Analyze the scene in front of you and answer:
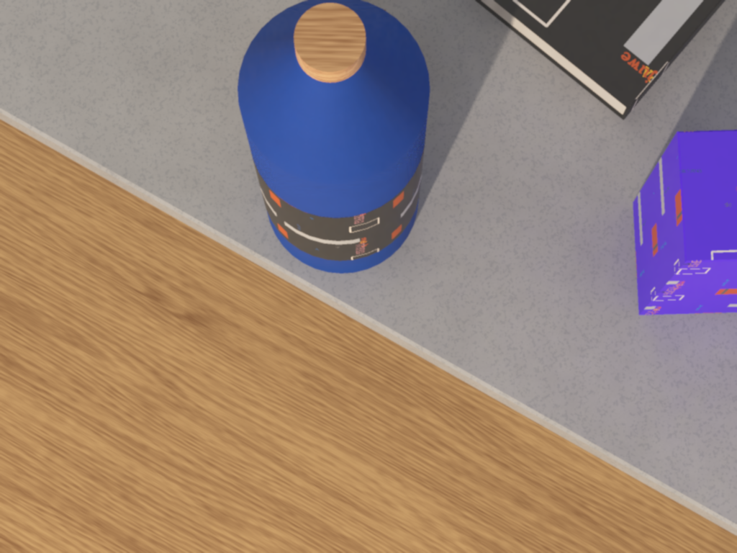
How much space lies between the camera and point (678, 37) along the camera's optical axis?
1091 millimetres

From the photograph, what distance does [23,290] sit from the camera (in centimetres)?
172.3

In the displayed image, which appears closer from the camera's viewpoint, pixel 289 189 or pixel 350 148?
pixel 350 148

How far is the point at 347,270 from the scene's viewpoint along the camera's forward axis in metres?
1.084

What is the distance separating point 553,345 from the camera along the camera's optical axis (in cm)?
108.5

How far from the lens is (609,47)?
1090mm

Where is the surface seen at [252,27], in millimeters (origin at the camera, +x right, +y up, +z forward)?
(-68, 146, 1119)

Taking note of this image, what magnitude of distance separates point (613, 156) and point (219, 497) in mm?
698

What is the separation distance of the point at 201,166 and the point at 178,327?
24.66 inches

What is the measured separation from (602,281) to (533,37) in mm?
147

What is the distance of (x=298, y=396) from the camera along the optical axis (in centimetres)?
170.5

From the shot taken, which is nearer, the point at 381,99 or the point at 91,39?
the point at 381,99

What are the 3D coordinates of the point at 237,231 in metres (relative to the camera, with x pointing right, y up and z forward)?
(-0.075, 0.026, 1.098)

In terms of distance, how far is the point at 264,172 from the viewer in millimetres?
915

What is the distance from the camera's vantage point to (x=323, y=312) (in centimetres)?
171.9

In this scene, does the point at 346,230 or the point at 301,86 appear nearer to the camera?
the point at 301,86

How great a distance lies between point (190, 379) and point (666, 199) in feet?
2.648
